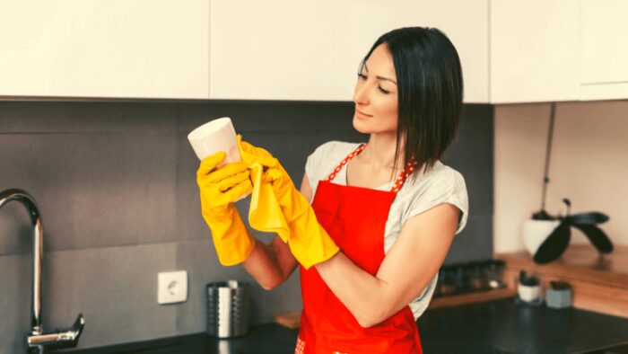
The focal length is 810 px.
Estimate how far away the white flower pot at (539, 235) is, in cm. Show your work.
Edges: (559, 220), (530, 255)
Physical size ≈ 14.1 cm
Size in pixels = √((559 - 530)² + (255 - 220)²) = 45 px
Distance from the camera = focal length × physical size / size in pixels = 810 × 14.1 / 45 = 253.8 cm
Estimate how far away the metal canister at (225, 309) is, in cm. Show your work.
Edges: (229, 280), (228, 338)
Physical size ≈ 14.6 cm
Size in pixels = √((229 - 228)² + (338 - 280)²) = 58 px
Distance from the camera = focal length × physical size / size in pixels = 810 × 14.6 / 58 = 203.9 cm
